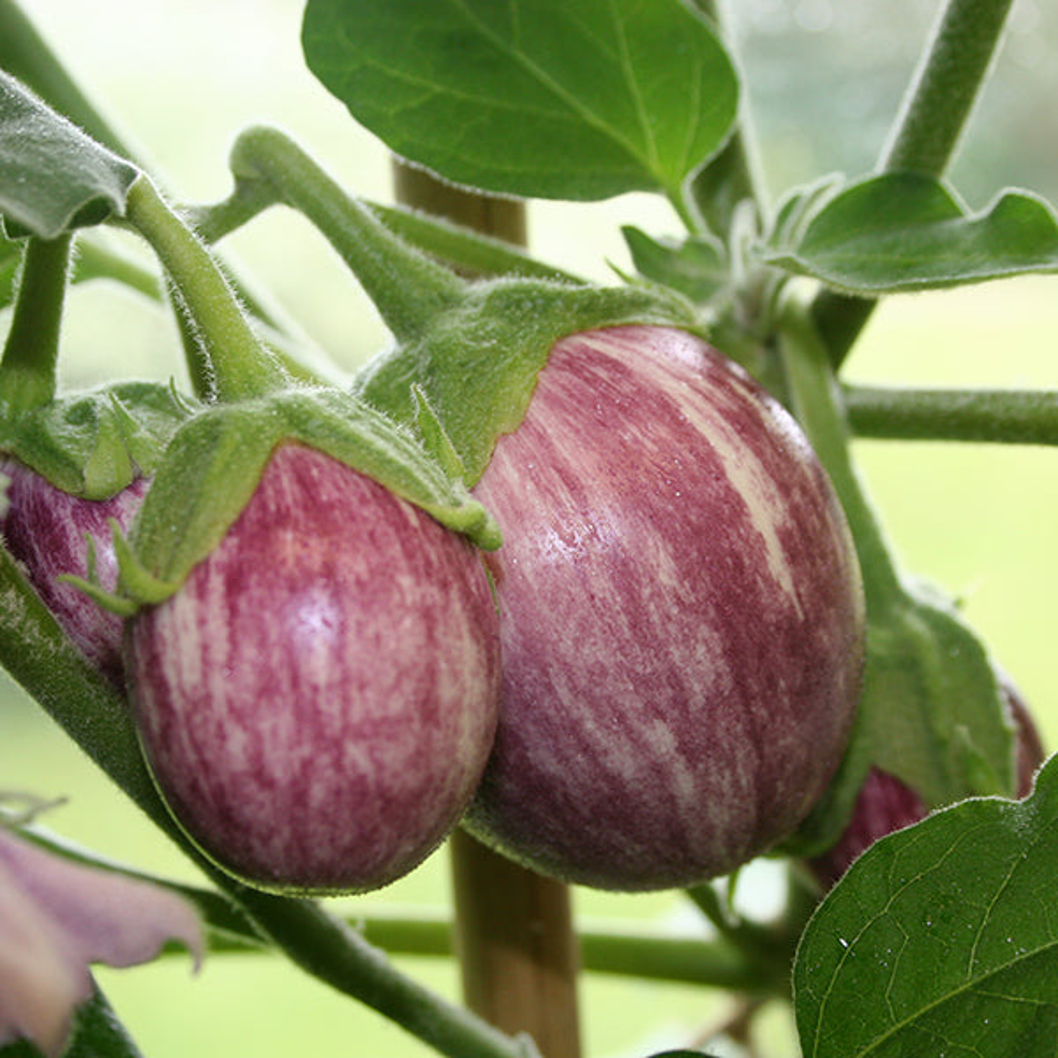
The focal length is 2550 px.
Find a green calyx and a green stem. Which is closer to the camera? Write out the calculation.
Green calyx: pixel (443, 307), depth ≈ 36.8 cm
Green stem: pixel (834, 448), depth ≈ 41.7 cm
Compare the depths: 36.8 < 41.7
Closer: green calyx
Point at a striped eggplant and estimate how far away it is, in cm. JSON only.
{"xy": [662, 618], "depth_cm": 33.8}
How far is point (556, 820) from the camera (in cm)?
35.1
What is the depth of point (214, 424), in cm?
32.2
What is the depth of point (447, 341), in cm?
36.0
